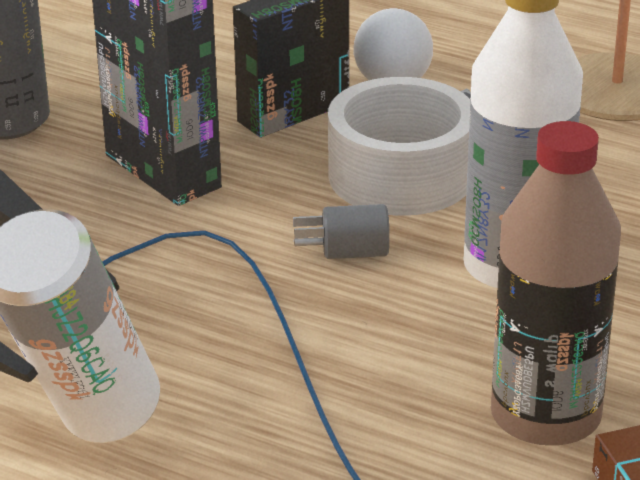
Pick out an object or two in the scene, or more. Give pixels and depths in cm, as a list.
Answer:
- plug (346,231): 108.3 cm
- bottle (555,294): 90.0 cm

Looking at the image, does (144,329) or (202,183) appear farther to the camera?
(202,183)

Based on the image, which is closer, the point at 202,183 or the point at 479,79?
the point at 479,79

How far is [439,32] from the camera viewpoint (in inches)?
53.17

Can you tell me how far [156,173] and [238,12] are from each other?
12.4 centimetres

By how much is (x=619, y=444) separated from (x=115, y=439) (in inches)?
10.12

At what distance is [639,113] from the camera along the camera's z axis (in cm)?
123.4

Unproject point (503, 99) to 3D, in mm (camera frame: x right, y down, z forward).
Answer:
(103, -79, 1004)

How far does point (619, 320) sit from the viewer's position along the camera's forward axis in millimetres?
1047

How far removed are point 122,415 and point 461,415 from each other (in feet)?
0.657

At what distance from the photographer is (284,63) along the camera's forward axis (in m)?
1.205

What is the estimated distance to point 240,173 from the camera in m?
1.186

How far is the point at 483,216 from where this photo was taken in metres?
1.055

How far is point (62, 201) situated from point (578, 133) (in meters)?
0.404

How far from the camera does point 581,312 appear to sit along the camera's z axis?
2.977 feet

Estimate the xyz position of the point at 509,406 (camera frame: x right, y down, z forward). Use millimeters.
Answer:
(101, 89, 954)

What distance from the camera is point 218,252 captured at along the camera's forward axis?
43.68 inches

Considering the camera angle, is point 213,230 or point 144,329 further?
point 213,230
